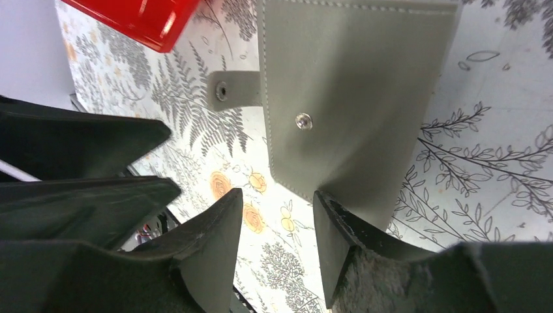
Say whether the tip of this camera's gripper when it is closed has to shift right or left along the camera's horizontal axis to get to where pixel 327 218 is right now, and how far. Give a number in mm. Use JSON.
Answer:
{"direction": "right", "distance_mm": 18}

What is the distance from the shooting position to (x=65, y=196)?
110mm

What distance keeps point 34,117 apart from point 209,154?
13.1cm

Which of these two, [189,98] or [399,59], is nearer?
[399,59]

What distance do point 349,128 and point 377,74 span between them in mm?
26

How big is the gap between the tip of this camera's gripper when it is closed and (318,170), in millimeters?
25

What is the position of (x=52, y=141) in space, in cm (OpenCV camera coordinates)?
(-12.2, -1.0, 15.0)

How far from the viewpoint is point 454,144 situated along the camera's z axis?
4.52 inches

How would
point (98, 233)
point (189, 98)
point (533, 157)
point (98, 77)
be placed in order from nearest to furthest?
point (533, 157) < point (98, 233) < point (189, 98) < point (98, 77)

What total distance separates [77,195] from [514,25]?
170 millimetres

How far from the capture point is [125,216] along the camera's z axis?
0.418ft

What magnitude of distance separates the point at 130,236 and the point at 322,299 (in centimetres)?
14.2

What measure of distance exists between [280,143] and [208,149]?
0.122 meters

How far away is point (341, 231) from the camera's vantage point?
8.7 centimetres

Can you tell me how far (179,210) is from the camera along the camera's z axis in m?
0.351

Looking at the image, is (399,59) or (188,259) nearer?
(188,259)

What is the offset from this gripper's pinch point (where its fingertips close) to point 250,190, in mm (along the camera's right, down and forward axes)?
(-23, 6, 78)

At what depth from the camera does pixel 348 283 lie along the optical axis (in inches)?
2.84

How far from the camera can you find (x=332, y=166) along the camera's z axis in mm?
139

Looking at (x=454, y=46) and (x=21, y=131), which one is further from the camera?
(x=21, y=131)

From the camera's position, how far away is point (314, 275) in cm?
20.4

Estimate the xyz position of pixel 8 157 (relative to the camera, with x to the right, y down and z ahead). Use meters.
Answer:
(-0.142, -0.001, 0.146)

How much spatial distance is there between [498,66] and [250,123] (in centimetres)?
14.3

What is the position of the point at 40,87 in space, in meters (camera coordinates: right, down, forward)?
(-0.457, -0.138, 0.534)

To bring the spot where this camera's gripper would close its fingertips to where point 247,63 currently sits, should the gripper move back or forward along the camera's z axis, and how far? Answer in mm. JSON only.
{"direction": "forward", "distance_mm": 35}

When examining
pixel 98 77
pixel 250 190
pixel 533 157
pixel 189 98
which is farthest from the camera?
pixel 98 77

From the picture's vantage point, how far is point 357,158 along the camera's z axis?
0.423 ft
